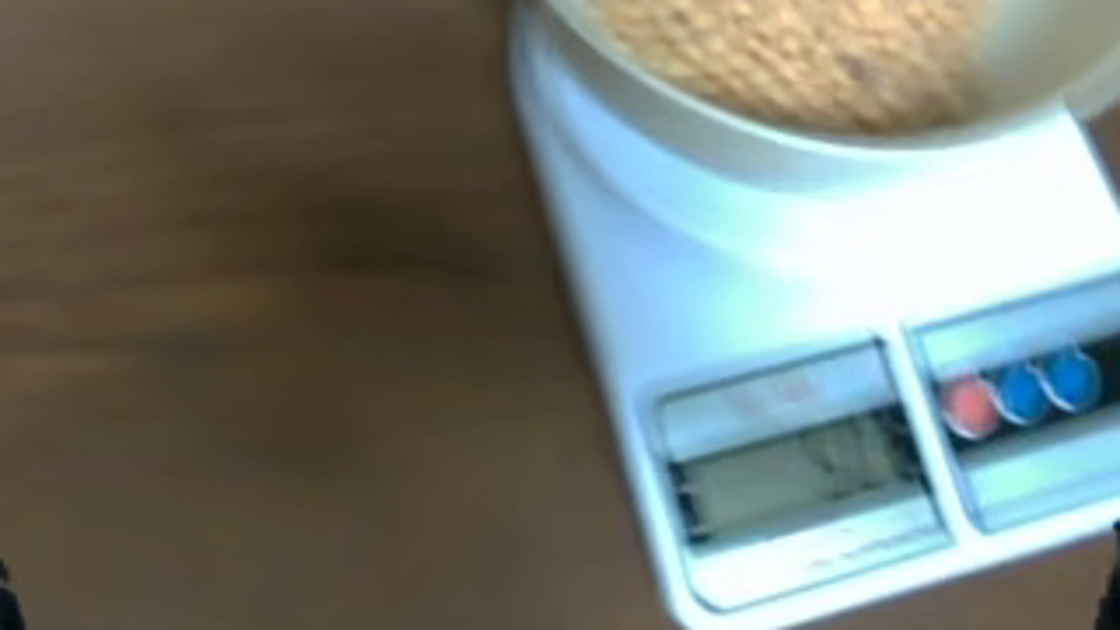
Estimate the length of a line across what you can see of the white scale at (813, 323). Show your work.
Actual size: about 15.4 cm
Opposite edges: (589, 336), (1109, 181)
Size in the image = sqrt((1109 - 589)^2 + (336 - 181)^2) = 543 px
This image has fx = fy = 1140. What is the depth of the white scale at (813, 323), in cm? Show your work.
Depth = focal length * actual size / size in the image = 1140 * 15.4 / 543 = 32.3 cm
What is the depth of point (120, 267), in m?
0.320
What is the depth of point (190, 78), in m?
0.344
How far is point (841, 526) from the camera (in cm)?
28.8
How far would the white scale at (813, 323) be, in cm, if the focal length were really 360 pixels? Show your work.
Depth = focal length * actual size / size in the image = 360 * 15.4 / 543 = 10.2 cm
